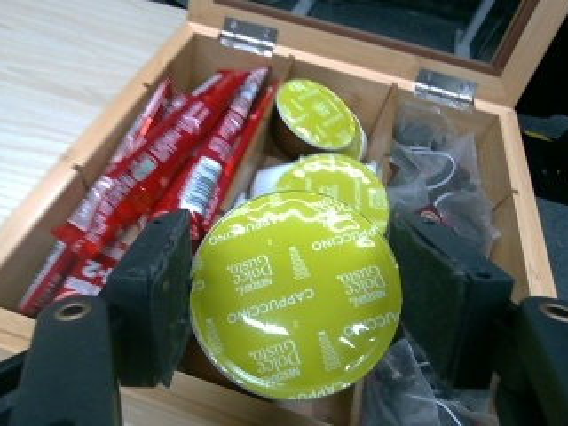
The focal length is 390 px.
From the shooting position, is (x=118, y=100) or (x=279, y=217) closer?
(x=279, y=217)

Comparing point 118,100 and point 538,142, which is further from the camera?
point 538,142

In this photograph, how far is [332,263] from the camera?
83 millimetres

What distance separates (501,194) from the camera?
22.3cm

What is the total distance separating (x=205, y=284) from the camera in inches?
3.25

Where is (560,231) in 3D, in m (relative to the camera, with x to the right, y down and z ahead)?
(0.810, 0.055, 1.194)

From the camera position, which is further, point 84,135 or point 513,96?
point 513,96

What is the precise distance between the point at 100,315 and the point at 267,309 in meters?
0.032

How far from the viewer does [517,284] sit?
7.20 inches

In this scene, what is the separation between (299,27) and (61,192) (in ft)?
0.607

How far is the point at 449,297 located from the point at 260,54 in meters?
0.228

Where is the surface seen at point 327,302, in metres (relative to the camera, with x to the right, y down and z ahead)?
(0.009, 0.018, 0.080)

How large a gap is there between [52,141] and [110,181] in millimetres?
162

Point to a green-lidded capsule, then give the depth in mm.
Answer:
(293, 293), 80 mm

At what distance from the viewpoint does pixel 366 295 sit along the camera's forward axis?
81 mm

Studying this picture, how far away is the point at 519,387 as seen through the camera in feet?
0.221

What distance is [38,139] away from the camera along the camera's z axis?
274mm

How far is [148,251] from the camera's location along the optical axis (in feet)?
0.247
